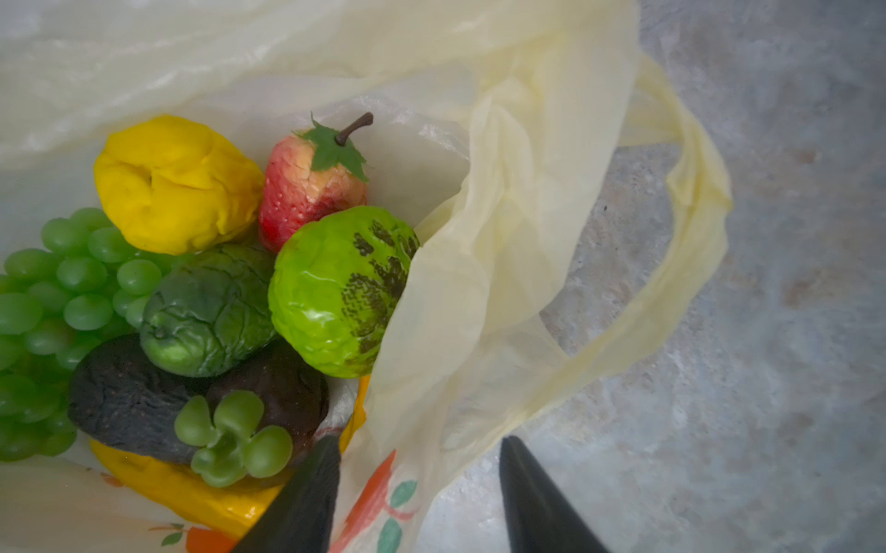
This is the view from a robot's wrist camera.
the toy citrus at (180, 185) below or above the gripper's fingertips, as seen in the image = above
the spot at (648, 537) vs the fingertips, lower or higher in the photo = lower
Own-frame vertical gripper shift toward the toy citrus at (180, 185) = up
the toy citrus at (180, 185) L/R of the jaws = left
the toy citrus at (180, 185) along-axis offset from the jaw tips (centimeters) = 7
